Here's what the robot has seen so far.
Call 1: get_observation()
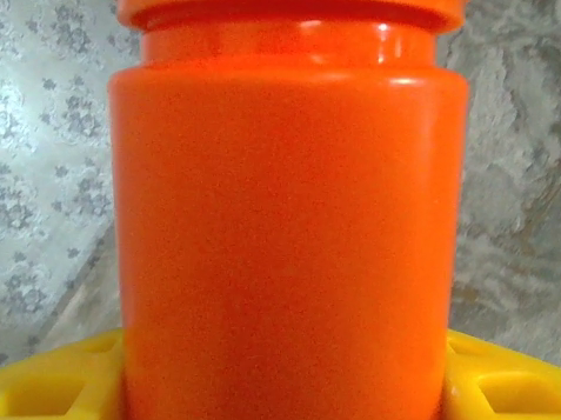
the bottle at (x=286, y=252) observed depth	0.054 m
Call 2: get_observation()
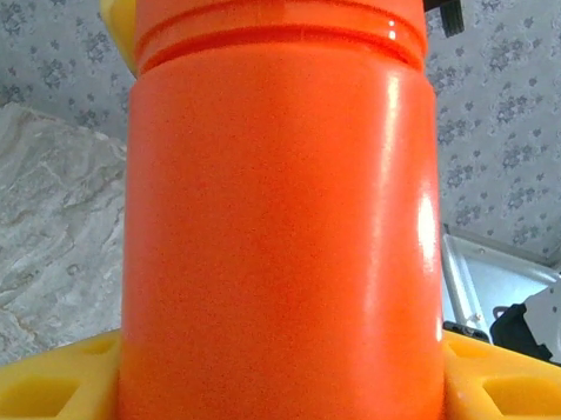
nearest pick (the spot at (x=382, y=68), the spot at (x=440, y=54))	the spot at (x=382, y=68)
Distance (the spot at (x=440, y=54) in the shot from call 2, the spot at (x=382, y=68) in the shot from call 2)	0.617 m
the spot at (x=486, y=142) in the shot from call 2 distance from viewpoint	0.696 m
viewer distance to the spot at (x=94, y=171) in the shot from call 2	0.595 m
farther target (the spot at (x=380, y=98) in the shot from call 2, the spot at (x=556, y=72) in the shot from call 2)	the spot at (x=556, y=72) in the shot from call 2
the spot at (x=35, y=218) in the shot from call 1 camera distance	0.446 m
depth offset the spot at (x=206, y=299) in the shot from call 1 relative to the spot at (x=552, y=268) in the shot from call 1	-0.237 m
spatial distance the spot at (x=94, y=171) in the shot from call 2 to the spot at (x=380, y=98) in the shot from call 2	0.595 m
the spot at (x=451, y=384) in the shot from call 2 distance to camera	0.069 m
